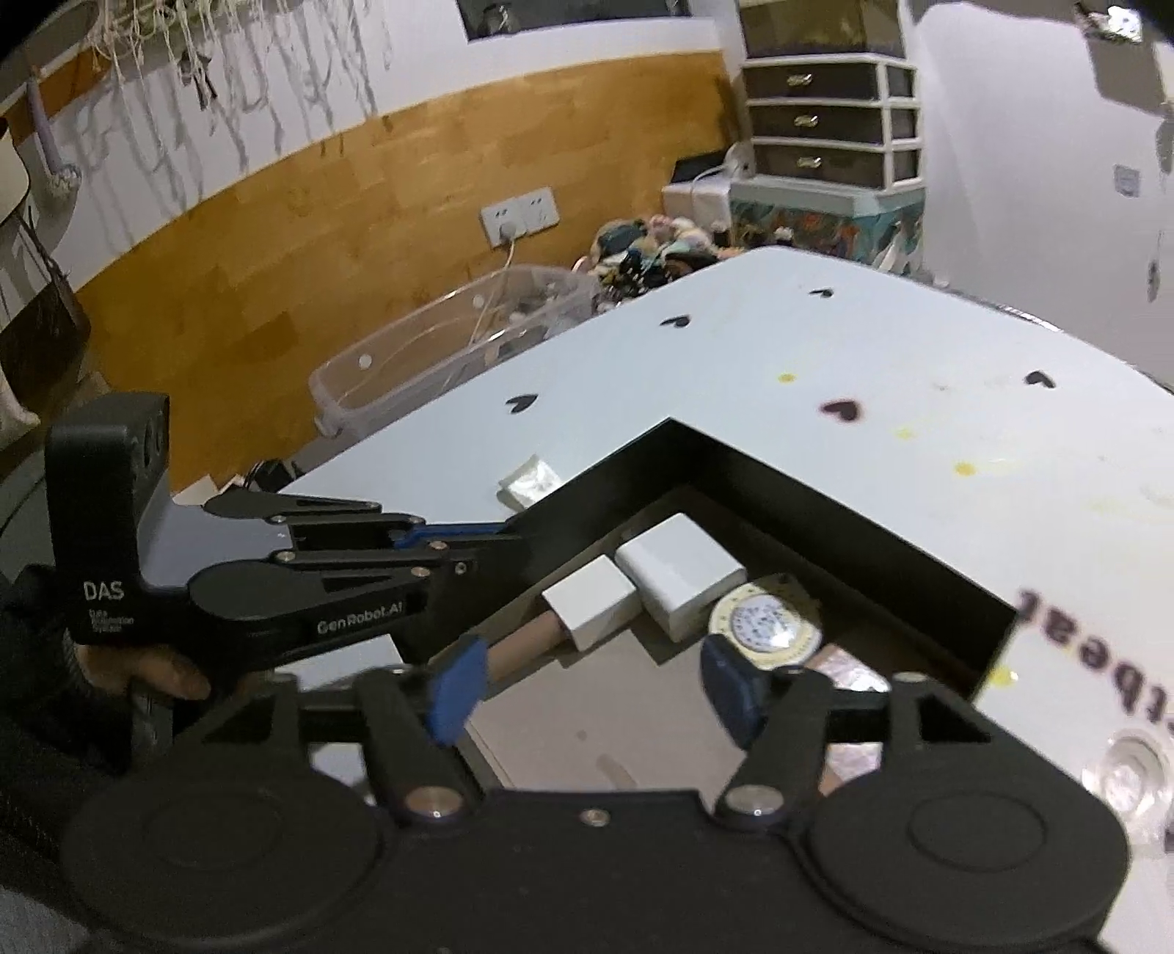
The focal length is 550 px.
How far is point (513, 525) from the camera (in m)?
0.253
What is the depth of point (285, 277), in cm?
83.8
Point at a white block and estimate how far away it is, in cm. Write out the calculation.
Location: (679, 568)
Edges: (644, 605), (711, 538)
Apparent span = √((711 − 644)² + (605 − 538)²) = 95 px
Actual span ≈ 4.8 cm
Distance = focal length × actual span ÷ apparent span = 550 × 4.8 ÷ 95 = 27.8 cm
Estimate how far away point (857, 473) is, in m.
0.322
